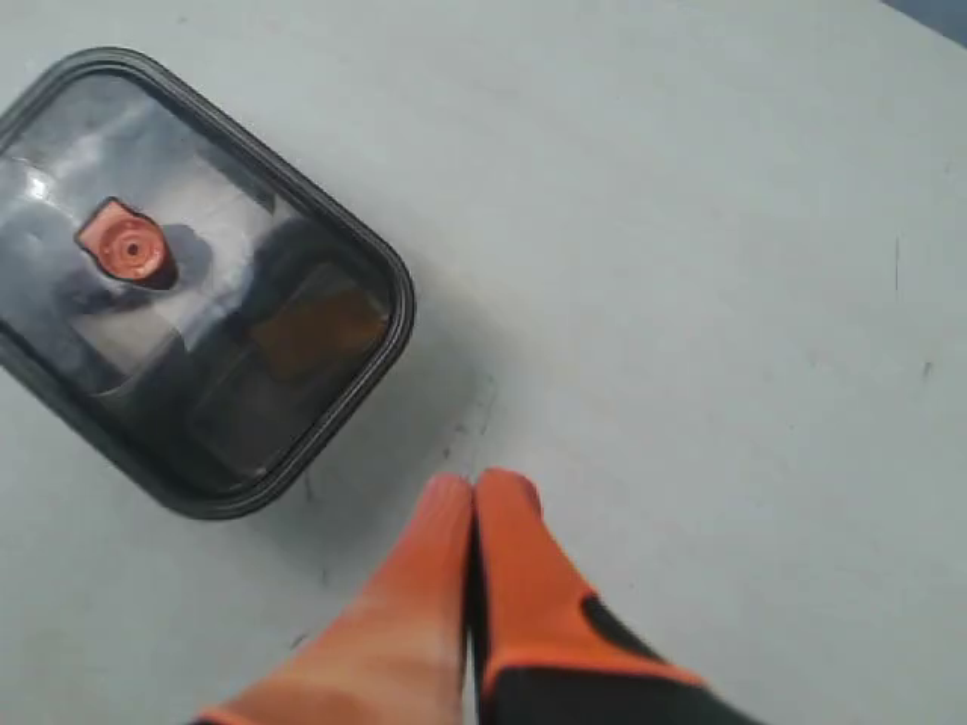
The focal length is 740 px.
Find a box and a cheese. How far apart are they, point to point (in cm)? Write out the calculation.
Box: at (198, 272), depth: about 33.7 cm
Cheese: at (319, 334), depth: about 34.2 cm
Offset across the image: about 6.0 cm
Depth offset = 34.2 - 33.7 = 0.5 cm
Total distance = sqrt(offset across the image^2 + depth offset^2) = sqrt(6.0^2 + 0.5^2) = 6.0 cm
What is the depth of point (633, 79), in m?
0.43
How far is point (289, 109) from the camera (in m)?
0.42
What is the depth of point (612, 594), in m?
0.38
